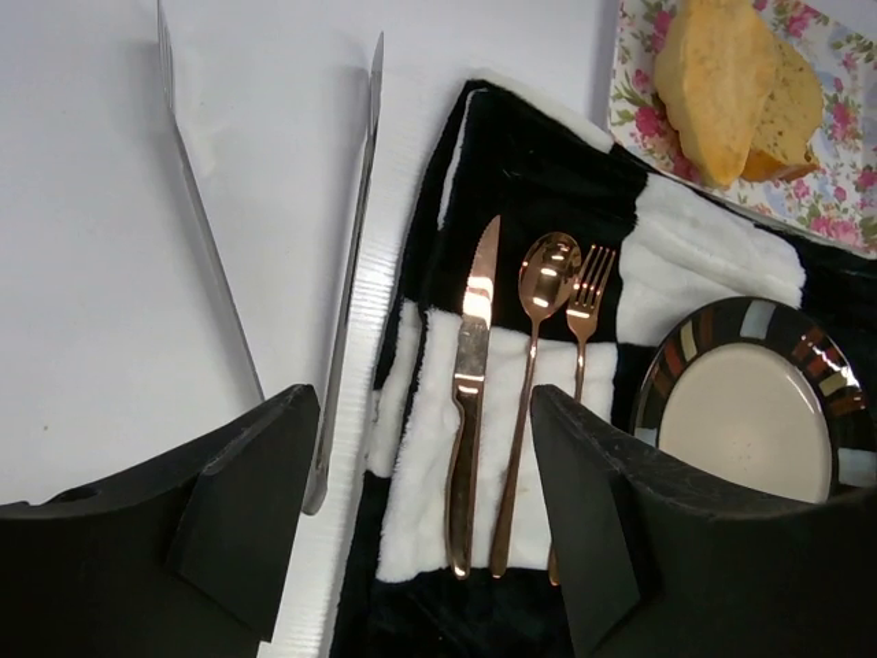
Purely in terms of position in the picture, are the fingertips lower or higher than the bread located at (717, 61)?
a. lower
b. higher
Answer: a
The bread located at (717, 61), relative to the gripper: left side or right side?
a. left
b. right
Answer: b
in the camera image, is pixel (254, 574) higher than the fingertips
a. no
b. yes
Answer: a
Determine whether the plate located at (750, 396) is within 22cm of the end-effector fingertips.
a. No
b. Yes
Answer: a
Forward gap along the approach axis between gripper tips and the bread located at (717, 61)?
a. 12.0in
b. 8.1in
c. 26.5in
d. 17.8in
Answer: a
